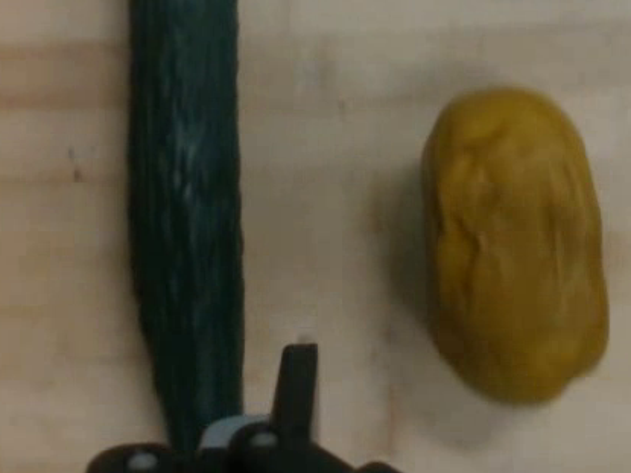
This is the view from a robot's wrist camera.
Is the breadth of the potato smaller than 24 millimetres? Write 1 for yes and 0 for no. 0
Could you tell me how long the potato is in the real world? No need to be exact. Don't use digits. Ninety-five millimetres
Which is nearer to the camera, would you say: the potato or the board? The potato
